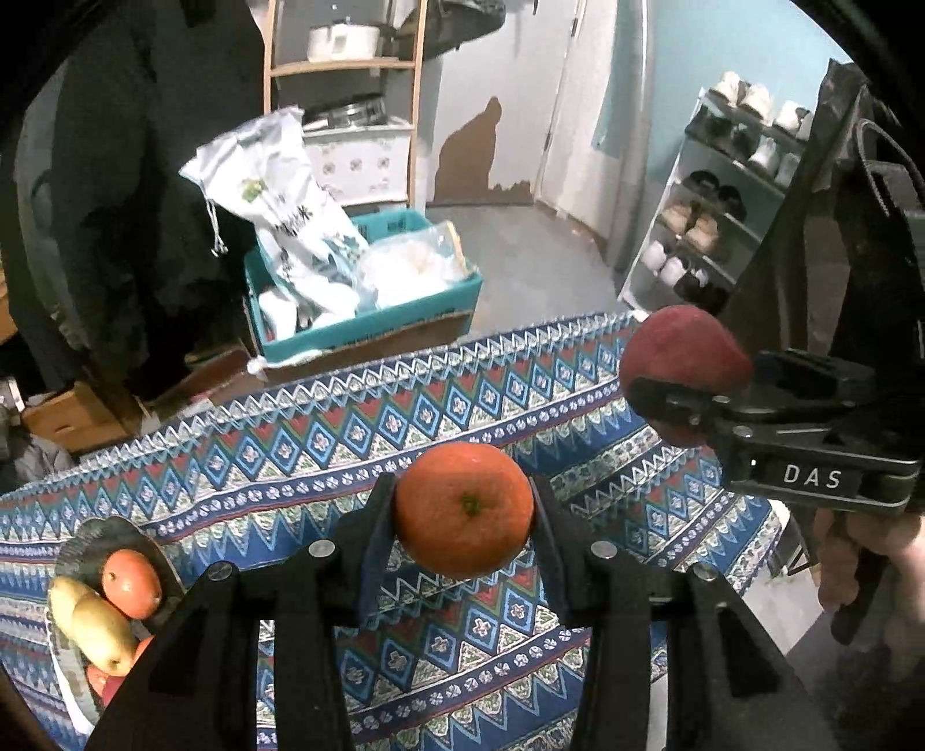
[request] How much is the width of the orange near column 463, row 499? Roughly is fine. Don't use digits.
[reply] Four centimetres.
